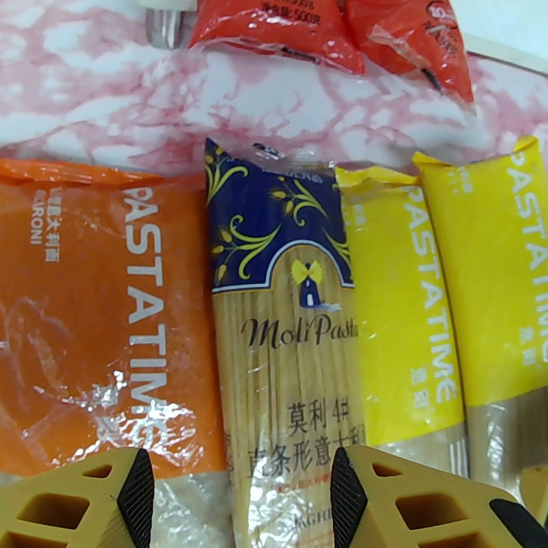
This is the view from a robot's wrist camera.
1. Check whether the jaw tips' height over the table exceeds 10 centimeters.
Yes.
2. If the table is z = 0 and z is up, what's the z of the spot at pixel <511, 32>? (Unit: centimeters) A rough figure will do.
It's 6 centimeters up.
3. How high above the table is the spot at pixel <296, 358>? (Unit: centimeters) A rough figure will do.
It's 5 centimeters up.
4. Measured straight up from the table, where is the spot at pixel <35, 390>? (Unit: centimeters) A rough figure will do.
It's 5 centimeters up.
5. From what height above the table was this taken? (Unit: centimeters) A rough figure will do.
It's 25 centimeters up.
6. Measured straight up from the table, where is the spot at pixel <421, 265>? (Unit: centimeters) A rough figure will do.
It's 3 centimeters up.
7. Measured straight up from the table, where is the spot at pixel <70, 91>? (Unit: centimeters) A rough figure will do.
It's 0 centimeters up.
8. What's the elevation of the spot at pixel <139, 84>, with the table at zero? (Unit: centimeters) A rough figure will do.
Its height is 0 centimeters.
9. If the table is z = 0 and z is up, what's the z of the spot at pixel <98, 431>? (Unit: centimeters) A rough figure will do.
It's 5 centimeters up.
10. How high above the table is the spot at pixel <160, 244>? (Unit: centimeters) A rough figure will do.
It's 4 centimeters up.
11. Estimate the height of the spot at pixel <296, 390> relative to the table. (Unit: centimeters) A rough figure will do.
It's 5 centimeters up.
